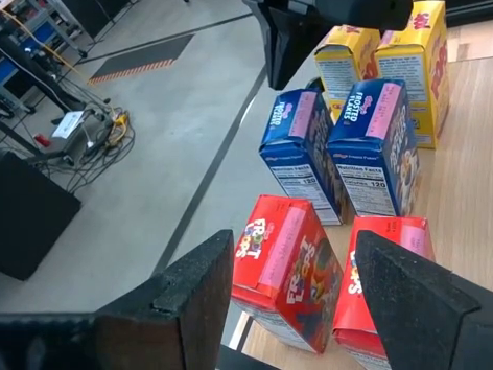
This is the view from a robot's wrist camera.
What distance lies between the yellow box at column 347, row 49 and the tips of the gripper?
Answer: About 25 cm
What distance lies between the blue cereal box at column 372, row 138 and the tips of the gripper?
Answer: About 15 cm
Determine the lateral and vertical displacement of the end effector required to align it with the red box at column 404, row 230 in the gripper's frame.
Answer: 6 cm right and 3 cm down
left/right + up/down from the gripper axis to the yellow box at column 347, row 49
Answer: 6 cm right and 7 cm up
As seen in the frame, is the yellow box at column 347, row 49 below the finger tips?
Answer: No
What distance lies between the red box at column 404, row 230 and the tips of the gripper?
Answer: About 9 cm
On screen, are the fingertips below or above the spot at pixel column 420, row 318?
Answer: Above
